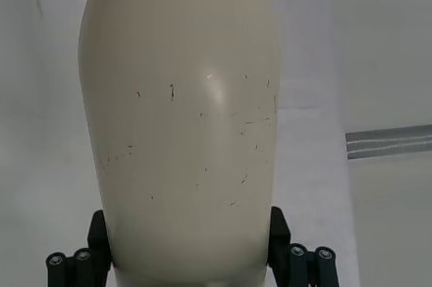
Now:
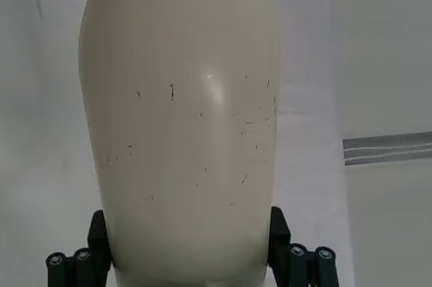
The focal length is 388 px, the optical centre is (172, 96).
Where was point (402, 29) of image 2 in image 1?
[403, 22]
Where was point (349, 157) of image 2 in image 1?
[351, 150]
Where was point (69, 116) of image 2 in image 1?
[70, 114]
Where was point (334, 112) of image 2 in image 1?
[336, 106]
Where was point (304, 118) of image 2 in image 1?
[306, 112]
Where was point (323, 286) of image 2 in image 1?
on the gripper
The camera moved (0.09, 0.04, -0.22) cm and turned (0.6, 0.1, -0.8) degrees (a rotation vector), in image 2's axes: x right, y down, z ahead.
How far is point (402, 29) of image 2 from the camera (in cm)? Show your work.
In image 1: (403, 22)
Lens distortion: small
With the camera's turn undone = (403, 22) rotated by (-0.6, -0.1, 0.8) degrees = (403, 29)
Disparity in x = 403 - 402 = 1 px, too small to triangulate
Depth by eye ≈ 71.9 cm
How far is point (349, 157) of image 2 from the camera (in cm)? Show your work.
In image 1: (351, 150)
Lens distortion: small
With the camera's turn undone = (351, 150) rotated by (-0.6, -0.1, 0.8) degrees = (350, 157)
Disparity in x = 350 - 349 = 1 px, too small to triangulate
Depth by eye ≈ 75.4 cm
